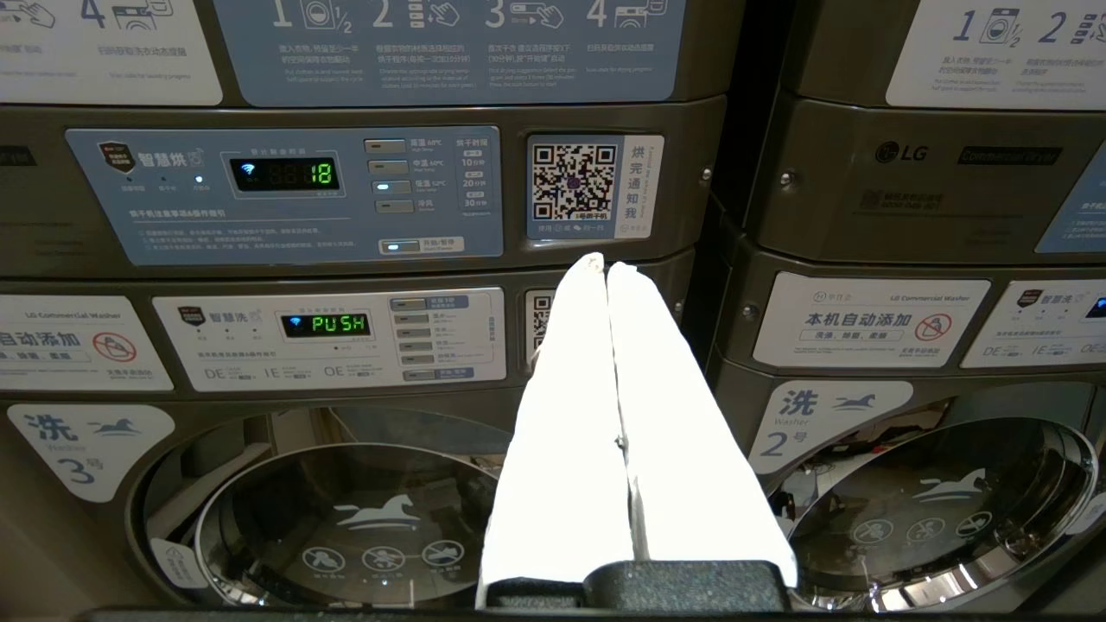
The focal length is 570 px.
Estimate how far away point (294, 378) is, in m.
0.496
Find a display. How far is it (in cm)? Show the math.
Pixel: (263, 174)
Edges: (234, 175), (336, 173)
Span in pixels = √((336 − 234)² + (175 − 173)²) = 102 px
Real span ≈ 6.8 cm
Distance = focal length × real span / span in pixels = 570 × 6.8 / 102 = 38.0 cm
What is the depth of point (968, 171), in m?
0.426
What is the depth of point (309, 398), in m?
0.512
